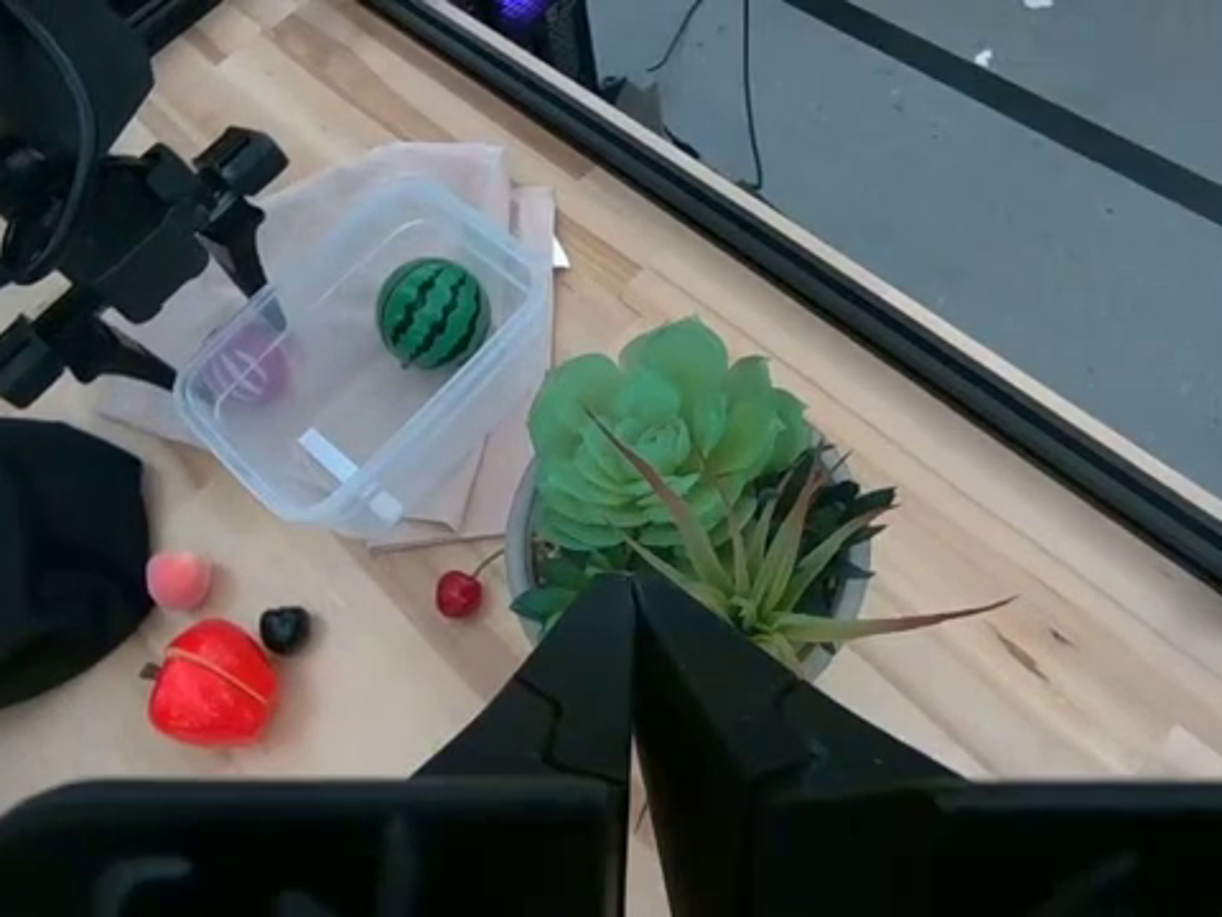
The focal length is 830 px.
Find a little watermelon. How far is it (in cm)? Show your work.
Pixel: (428, 309)
Opposite edges: (378, 314), (490, 314)
Size in pixels = 490 − 378 = 112 px
Real size ≈ 6.0 cm
Distance from the camera = focal length × real size ÷ size in pixels = 830 × 6.0 ÷ 112 = 44.5 cm
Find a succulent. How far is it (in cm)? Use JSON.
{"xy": [681, 447], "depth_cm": 27.8}
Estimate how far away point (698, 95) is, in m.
1.57
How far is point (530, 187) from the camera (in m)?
0.52
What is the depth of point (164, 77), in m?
0.62
